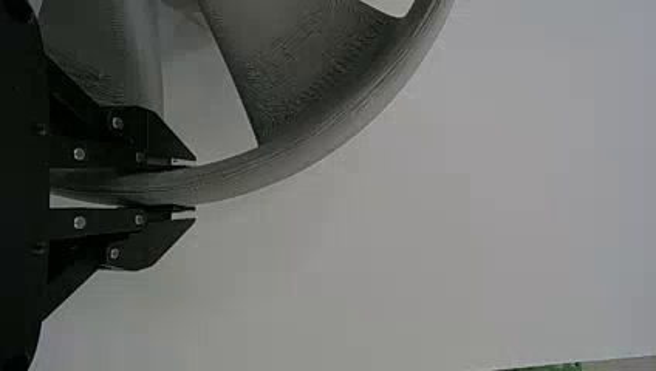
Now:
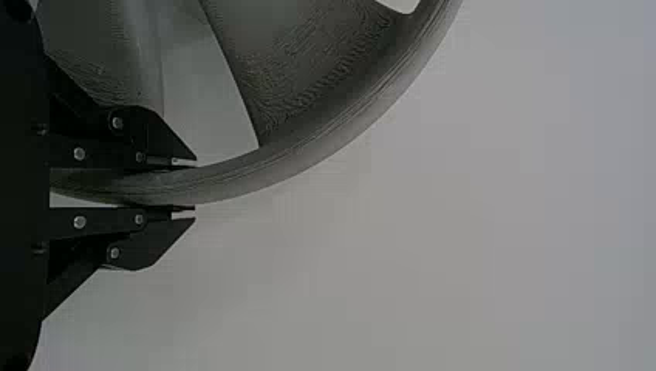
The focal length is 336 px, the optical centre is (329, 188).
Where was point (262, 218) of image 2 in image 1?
[255, 217]
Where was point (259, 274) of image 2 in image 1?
[252, 267]
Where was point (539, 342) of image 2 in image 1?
[501, 329]
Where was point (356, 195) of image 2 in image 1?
[341, 197]
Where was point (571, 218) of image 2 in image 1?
[533, 220]
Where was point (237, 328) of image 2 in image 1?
[232, 315]
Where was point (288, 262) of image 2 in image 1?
[278, 256]
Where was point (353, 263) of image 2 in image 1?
[337, 258]
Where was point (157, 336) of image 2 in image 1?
[159, 322]
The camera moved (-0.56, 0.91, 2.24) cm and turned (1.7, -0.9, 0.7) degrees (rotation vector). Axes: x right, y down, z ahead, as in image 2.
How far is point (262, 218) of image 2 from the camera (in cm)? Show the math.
In image 1: (255, 217)
Lens distortion: small
Without the rotation = (255, 217) rotated by (-1.7, 0.9, -0.7) degrees = (261, 228)
Shift in y = 228 - 218 = 10 px
Pixels from centre = 228 - 188 = 40 px
Depth = (focal length × move down - pixels from centre × move ahead) / shift = (336 × 0.91 - 40 × 2.24) / 10 = (305.76 - 89.6) / 10 = 216.16 / 10 = 21.6 cm
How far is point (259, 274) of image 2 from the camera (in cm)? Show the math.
In image 1: (252, 267)
Lens distortion: small
Without the rotation = (252, 267) rotated by (-1.7, 0.9, -0.7) degrees = (258, 278)
Shift in y = 278 - 274 = 4 px, too small to triangulate
Depth by eye ≈ 22.3 cm
